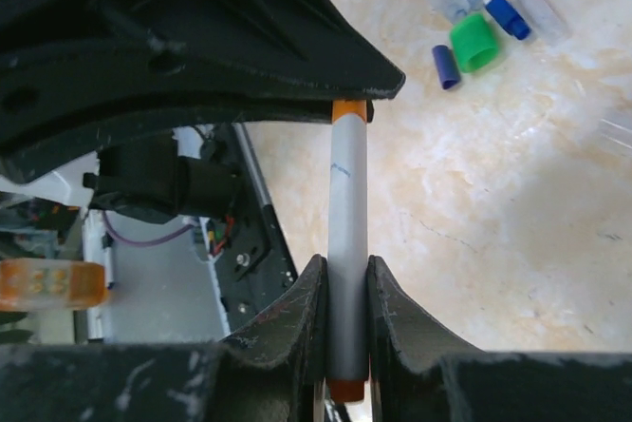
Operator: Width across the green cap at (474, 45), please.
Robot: Probably around 26 millimetres.
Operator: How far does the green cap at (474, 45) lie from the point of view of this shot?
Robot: Depth: 263 millimetres.
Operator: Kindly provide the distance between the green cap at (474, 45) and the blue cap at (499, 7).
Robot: The distance is about 26 millimetres.
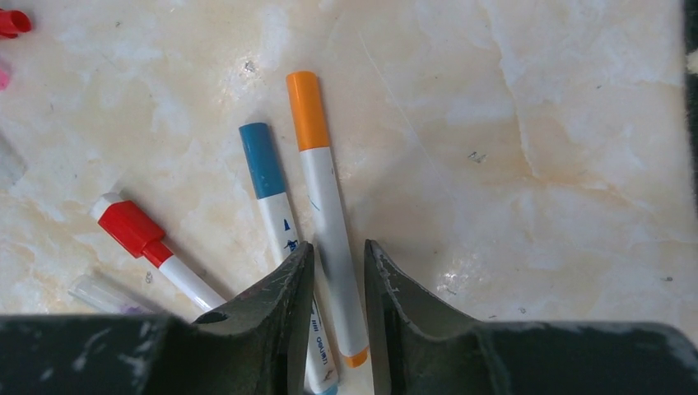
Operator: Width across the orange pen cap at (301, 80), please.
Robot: Probably around 12 millimetres.
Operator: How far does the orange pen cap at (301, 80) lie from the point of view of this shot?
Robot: Depth: 140 millimetres.
